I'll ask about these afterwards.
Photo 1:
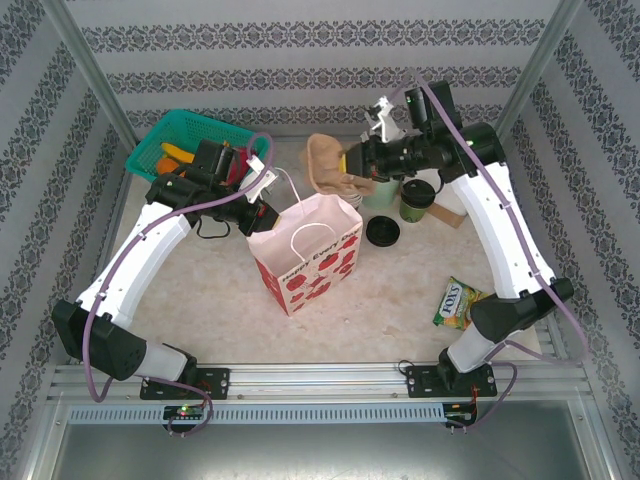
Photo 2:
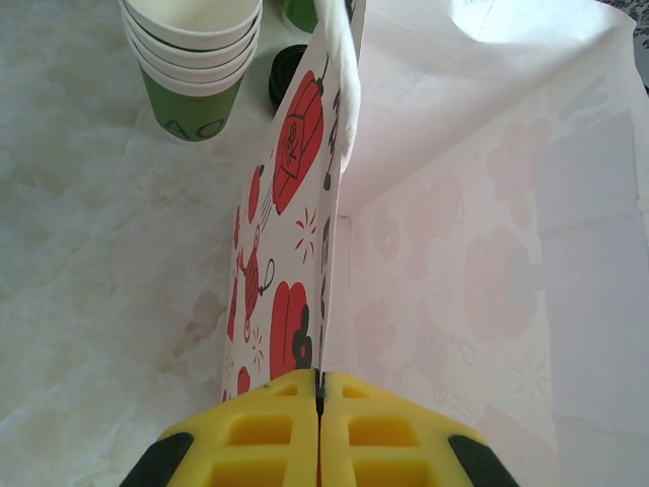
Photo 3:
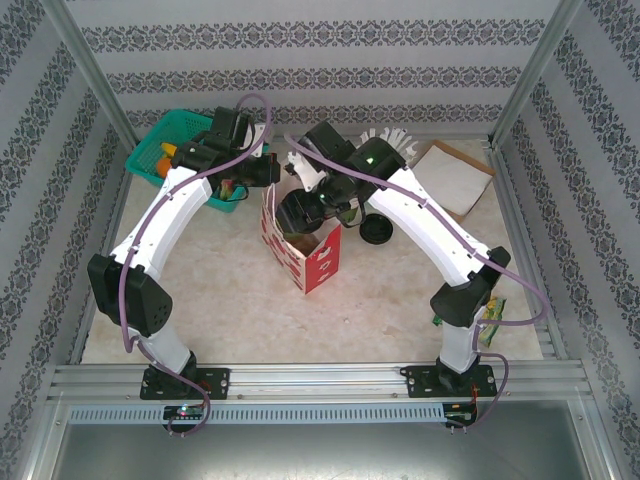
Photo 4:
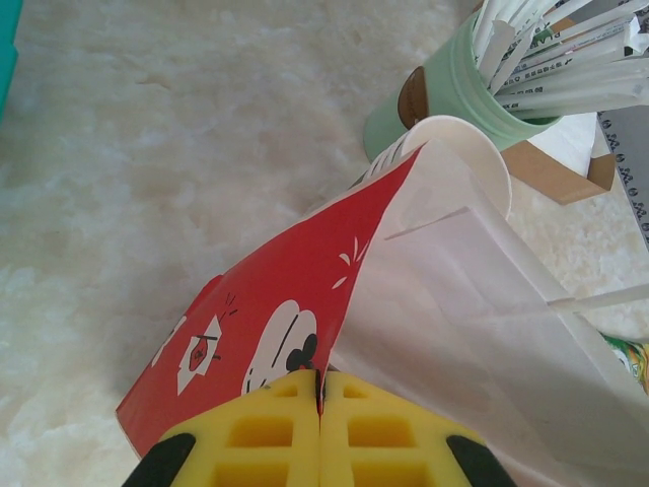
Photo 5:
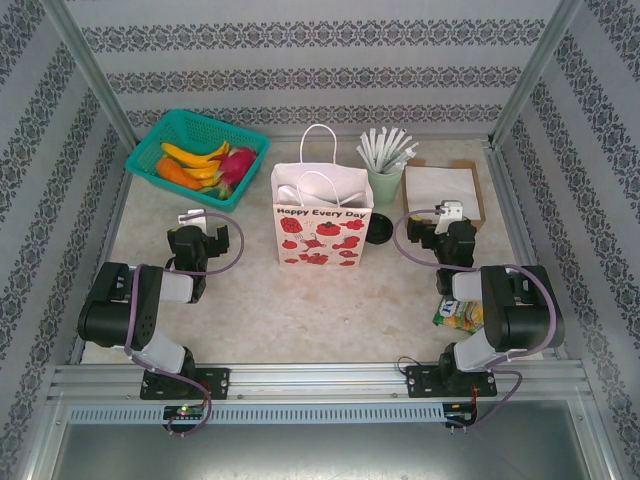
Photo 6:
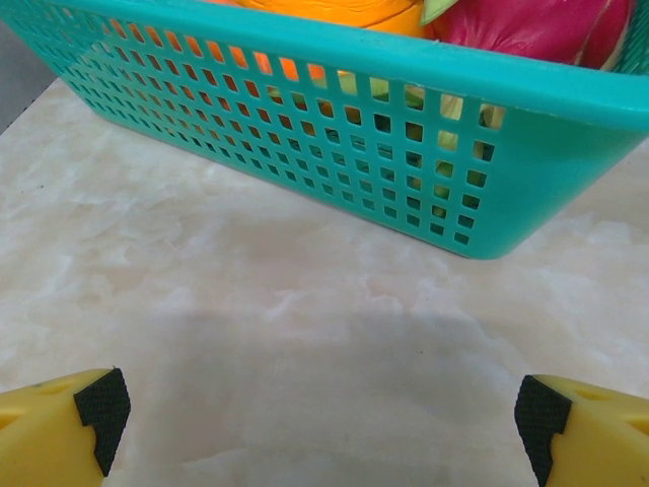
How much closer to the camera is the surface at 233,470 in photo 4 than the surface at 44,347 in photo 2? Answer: 0.24 m
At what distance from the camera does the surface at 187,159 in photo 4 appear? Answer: Approximately 0.35 m
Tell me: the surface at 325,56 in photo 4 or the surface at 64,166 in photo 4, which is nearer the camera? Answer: The surface at 64,166 in photo 4
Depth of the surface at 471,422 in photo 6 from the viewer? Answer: Approximately 0.14 m
